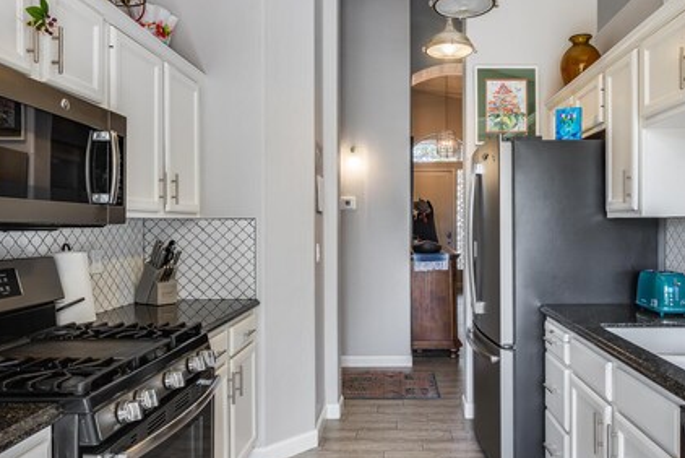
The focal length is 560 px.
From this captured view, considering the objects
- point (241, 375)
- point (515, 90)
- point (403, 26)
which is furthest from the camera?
point (403, 26)

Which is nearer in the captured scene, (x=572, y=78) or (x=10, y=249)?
(x=10, y=249)

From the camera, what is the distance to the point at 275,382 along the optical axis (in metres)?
3.19

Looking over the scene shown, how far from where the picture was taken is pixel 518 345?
2.76 metres

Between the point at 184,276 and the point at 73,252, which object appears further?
the point at 184,276

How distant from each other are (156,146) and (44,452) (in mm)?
1582

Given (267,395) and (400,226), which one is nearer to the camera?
(267,395)

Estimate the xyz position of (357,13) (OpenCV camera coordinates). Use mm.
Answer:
(153, -1983, 5132)

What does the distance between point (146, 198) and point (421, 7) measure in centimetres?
442

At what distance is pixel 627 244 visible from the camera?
2.75m

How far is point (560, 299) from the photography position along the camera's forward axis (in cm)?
277

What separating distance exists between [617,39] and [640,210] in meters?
1.67

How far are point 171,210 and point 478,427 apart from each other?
2124mm

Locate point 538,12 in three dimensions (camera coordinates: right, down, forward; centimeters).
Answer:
(128, -141, 350)

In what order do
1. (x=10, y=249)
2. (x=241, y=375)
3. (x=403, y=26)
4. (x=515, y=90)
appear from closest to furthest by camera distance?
(x=10, y=249) → (x=241, y=375) → (x=515, y=90) → (x=403, y=26)

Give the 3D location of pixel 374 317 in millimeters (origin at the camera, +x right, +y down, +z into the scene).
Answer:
(307, 828, 5201)

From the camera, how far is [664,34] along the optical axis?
1998mm

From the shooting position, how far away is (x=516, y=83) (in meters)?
3.52

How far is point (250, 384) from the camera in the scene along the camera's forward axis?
3.02 meters

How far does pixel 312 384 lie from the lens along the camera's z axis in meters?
3.28

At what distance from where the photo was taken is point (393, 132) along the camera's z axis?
205 inches

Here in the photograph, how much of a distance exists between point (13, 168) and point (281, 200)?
5.45 ft

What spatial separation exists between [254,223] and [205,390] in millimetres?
1280
